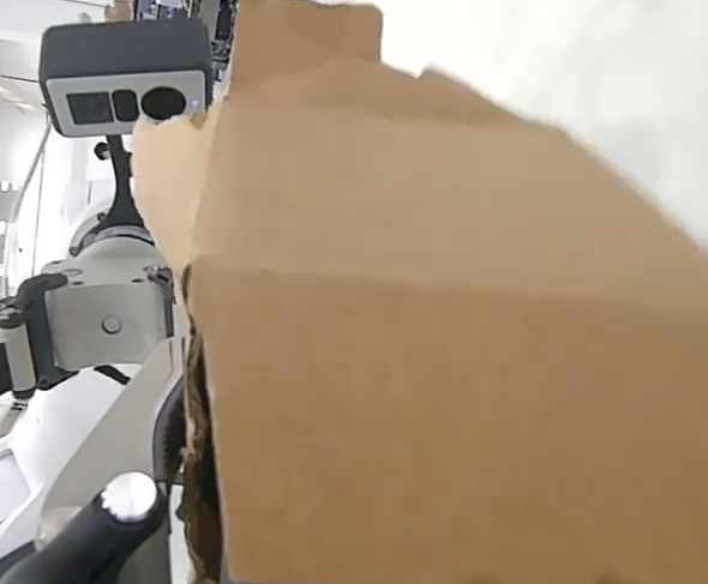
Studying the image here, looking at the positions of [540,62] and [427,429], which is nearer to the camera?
[427,429]

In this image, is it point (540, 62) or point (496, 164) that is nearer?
point (496, 164)

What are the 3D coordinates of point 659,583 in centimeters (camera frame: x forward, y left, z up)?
(6.6, -3.3, -3.2)

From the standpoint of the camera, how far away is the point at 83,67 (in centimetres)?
20.0

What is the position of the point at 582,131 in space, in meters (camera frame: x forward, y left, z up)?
(0.298, -0.106, 0.075)

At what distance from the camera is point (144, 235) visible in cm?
27.1

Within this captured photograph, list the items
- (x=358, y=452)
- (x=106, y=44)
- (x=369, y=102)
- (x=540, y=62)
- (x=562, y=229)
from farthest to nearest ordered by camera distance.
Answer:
(x=540, y=62) > (x=106, y=44) > (x=369, y=102) > (x=562, y=229) > (x=358, y=452)

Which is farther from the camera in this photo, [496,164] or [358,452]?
[496,164]

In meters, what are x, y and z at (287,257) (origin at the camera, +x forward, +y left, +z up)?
(0.072, 0.009, 0.004)

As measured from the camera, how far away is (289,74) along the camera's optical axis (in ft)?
0.421

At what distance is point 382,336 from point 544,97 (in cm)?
29.7

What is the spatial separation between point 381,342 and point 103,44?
0.644ft

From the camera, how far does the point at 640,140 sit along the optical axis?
26.5 cm

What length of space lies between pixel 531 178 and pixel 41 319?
0.620 feet

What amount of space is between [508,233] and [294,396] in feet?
0.129

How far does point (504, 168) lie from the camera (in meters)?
0.102

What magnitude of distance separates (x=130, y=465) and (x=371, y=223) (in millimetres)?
53

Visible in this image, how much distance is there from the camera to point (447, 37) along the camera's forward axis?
0.436 m

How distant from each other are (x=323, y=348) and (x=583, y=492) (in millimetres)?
33

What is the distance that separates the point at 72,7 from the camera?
14.908ft

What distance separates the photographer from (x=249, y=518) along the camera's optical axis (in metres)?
0.058

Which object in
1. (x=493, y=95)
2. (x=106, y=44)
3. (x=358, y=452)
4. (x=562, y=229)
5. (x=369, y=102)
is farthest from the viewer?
(x=493, y=95)

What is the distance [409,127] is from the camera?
111 mm
